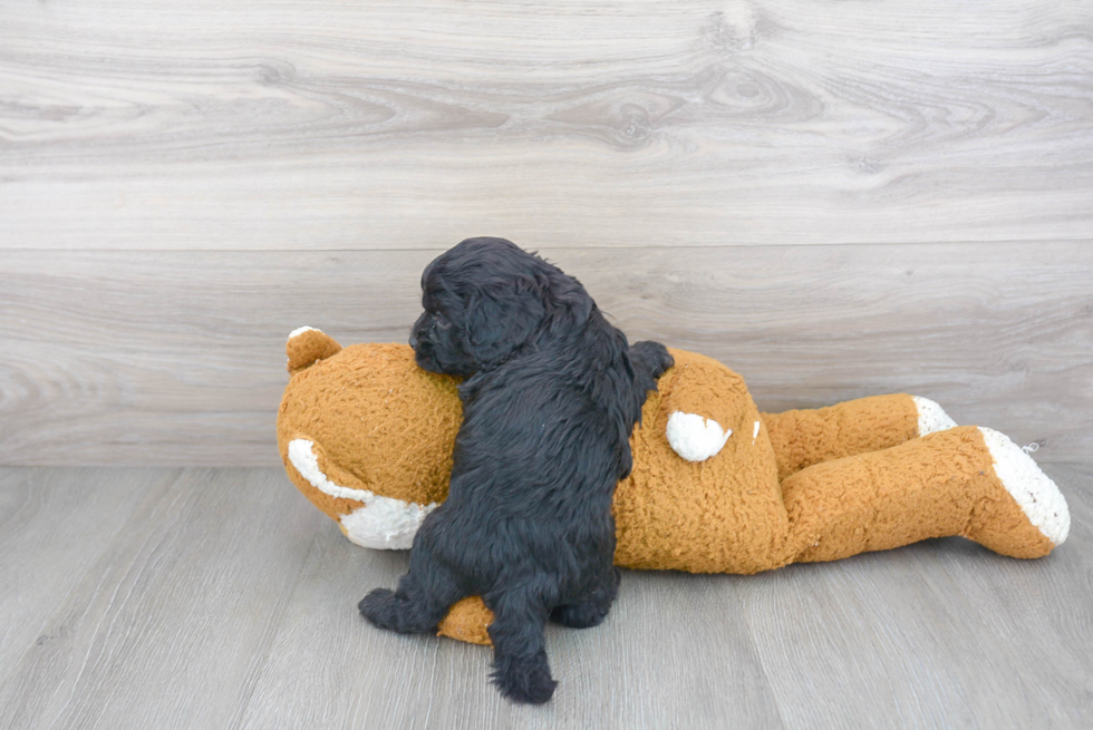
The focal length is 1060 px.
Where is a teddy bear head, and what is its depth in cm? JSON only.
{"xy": [368, 435], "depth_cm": 69.0}
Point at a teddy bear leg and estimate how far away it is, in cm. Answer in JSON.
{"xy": [925, 499], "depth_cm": 72.7}
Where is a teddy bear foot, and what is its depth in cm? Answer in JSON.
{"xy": [1026, 497], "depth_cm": 72.8}
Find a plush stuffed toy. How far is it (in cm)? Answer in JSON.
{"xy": [679, 467], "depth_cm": 71.6}
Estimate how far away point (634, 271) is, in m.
0.846
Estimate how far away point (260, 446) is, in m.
0.915
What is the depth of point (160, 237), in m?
0.848
